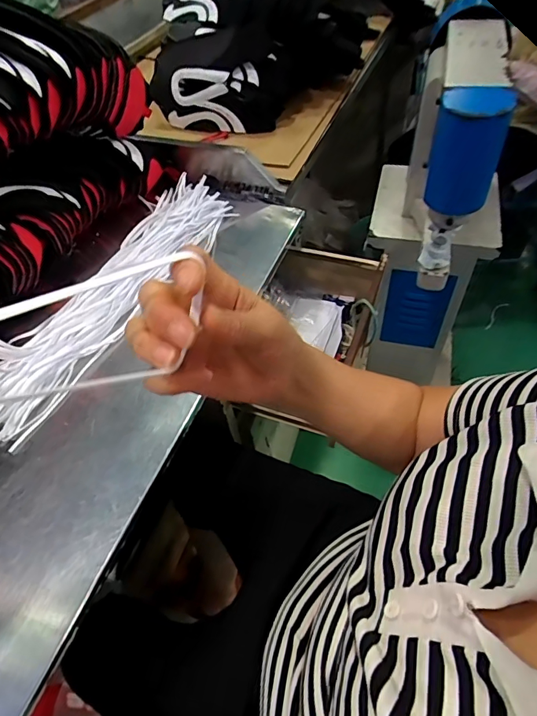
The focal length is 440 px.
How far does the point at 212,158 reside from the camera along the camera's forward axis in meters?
0.822

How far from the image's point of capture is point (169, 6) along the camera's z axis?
3.375 feet

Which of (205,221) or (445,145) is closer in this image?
(445,145)

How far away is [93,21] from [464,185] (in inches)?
48.13

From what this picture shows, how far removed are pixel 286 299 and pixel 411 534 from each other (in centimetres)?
51.7

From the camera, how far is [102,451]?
535mm

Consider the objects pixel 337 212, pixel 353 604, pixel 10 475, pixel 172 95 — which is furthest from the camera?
pixel 337 212

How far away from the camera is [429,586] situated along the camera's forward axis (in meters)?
0.257

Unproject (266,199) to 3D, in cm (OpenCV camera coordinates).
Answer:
(-0.4, -29.9, 82.2)

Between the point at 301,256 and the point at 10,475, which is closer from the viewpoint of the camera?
the point at 10,475

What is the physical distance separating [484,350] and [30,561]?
144.9 cm

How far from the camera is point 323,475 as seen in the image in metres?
0.670

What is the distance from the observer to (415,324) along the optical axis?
1084 mm

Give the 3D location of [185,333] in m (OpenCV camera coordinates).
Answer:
(-0.042, -0.012, 0.220)

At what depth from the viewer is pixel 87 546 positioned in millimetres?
468

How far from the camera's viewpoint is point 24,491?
20.10 inches

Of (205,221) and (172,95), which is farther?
(172,95)

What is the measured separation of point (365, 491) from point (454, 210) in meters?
0.442

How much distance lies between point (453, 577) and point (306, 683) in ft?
0.585

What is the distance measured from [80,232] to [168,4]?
2.215ft

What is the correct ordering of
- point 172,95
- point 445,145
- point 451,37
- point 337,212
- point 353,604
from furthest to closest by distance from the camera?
point 337,212, point 172,95, point 451,37, point 445,145, point 353,604

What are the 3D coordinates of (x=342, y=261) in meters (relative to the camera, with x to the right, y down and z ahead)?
(0.134, -0.175, 0.795)

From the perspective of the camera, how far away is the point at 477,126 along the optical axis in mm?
558
